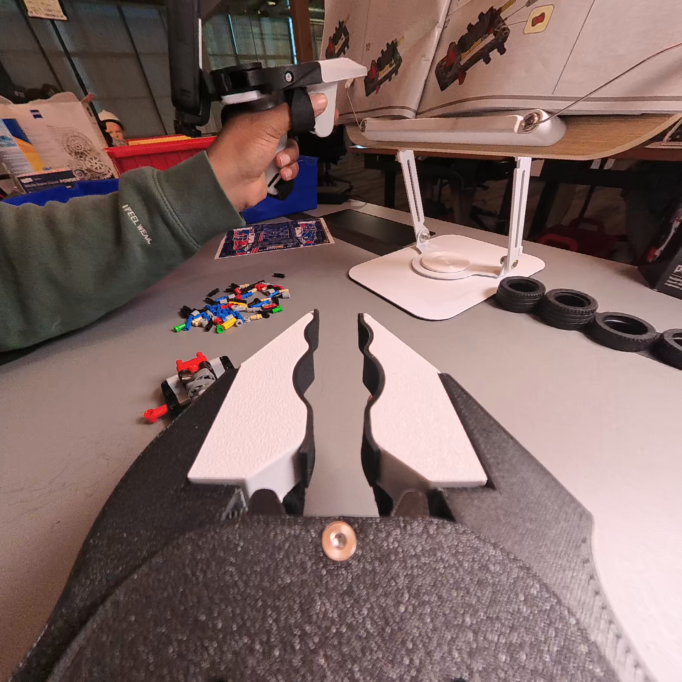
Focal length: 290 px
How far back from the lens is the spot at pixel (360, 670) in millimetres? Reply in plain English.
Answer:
37 mm or so.
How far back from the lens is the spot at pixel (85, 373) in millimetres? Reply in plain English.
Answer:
270 mm or so.
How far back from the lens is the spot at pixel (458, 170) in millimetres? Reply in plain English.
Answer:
1587 mm or so.
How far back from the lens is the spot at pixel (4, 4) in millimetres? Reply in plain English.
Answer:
3987 mm or so.
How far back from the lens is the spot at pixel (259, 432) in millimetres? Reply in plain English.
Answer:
74 mm or so.
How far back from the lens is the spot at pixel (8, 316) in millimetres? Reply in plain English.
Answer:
265 mm or so.
